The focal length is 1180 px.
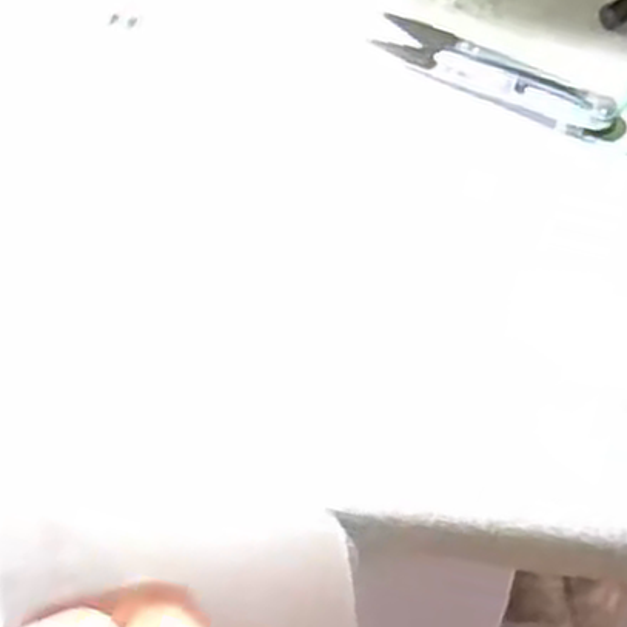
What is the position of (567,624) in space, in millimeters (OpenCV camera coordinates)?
(111, 136, 507)

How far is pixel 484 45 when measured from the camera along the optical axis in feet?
1.427

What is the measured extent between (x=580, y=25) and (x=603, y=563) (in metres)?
0.204

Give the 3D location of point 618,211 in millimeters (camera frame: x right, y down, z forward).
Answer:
(102, -34, 389)

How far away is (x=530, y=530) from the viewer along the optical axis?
0.349 m

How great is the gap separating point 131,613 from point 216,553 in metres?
0.034

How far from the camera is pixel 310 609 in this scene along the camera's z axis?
316 millimetres

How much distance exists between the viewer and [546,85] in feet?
1.379

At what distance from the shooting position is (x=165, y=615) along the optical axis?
0.291 m

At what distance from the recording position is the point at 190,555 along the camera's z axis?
0.315 metres

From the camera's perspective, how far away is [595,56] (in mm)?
429

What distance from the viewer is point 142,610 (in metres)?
0.290

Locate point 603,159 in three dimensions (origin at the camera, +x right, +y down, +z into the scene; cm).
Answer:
(10.0, -5.3, 40.2)

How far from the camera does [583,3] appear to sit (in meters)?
0.446
